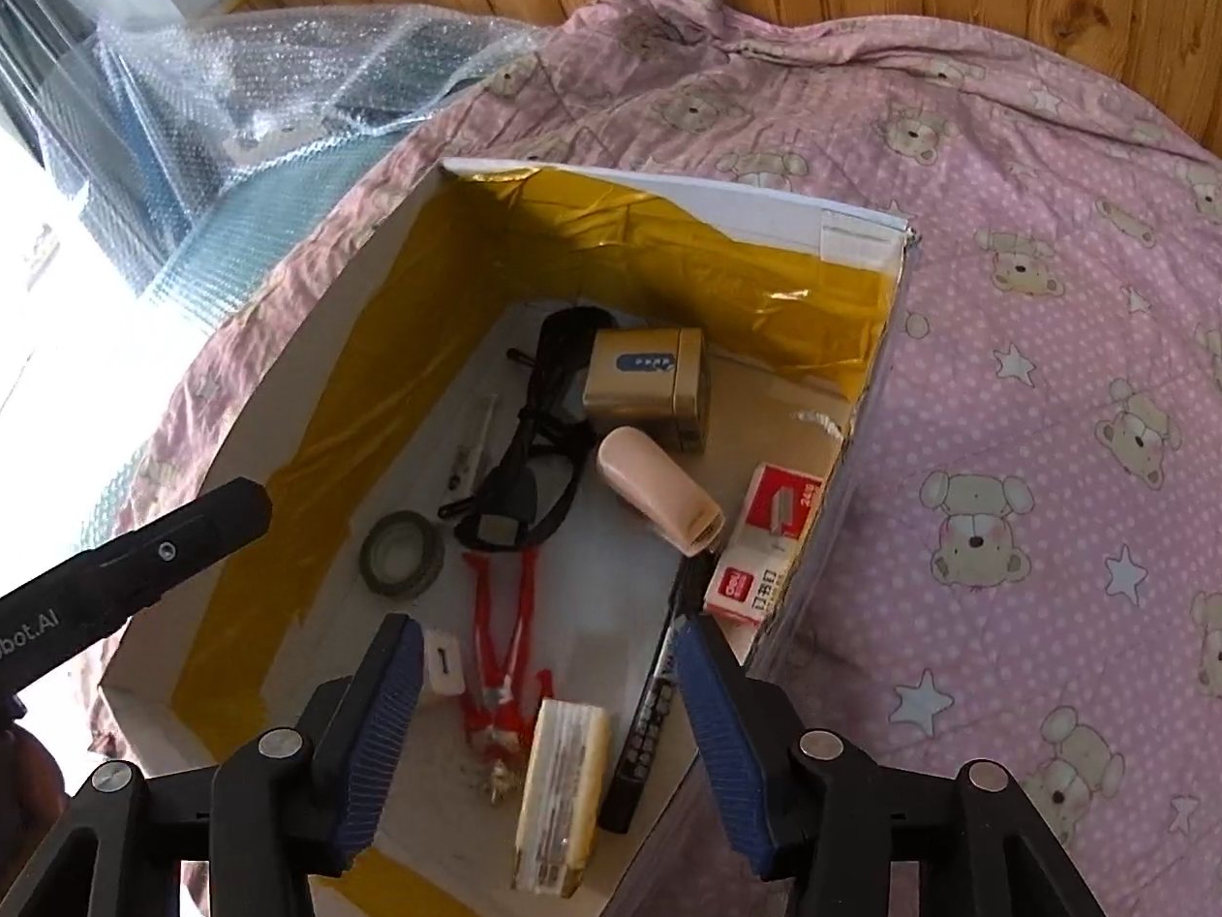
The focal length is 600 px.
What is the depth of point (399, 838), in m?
0.251
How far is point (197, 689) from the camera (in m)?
0.250
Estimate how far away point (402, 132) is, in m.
0.572
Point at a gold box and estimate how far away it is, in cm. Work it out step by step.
Pixel: (646, 380)
Opposite edges: (585, 390), (708, 390)
Apparent span = 708 - 585 = 123 px
True span ≈ 5.5 cm
Distance from the camera = focal length · true span / apparent span = 600 · 5.5 / 123 = 26.8 cm
